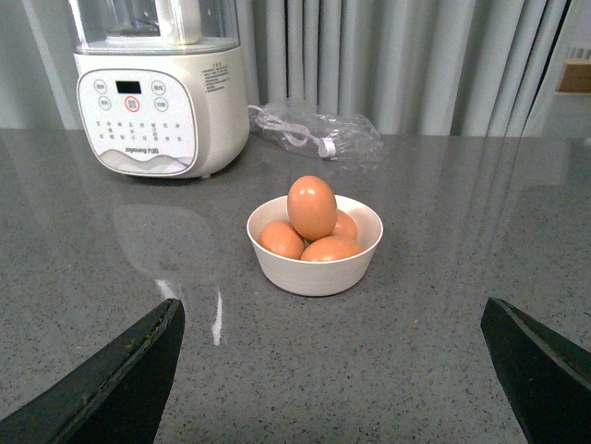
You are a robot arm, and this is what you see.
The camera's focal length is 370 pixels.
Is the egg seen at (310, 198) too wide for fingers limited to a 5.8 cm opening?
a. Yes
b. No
b
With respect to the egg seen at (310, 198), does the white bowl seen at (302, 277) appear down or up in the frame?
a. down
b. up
a
